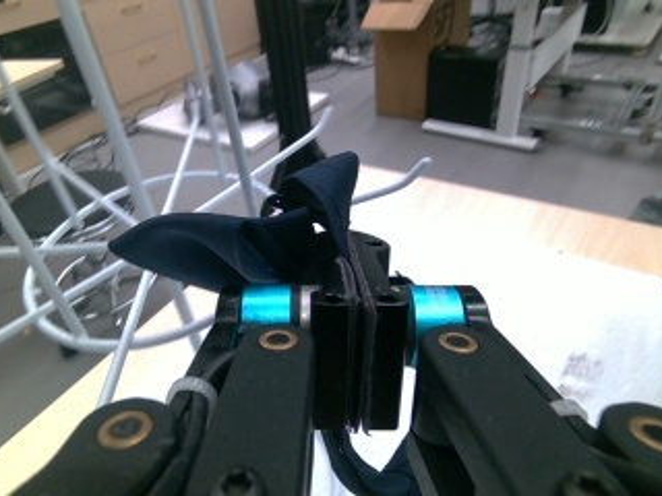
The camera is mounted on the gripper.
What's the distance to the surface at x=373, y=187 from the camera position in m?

Approx. 0.61m

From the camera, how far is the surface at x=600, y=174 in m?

Approx. 1.79m

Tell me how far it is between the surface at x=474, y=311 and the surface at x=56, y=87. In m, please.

Approx. 2.72m

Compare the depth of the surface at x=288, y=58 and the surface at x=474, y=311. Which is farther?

The surface at x=288, y=58

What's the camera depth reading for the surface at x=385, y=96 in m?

Approx. 2.30m

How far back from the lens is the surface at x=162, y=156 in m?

Approx. 2.19m

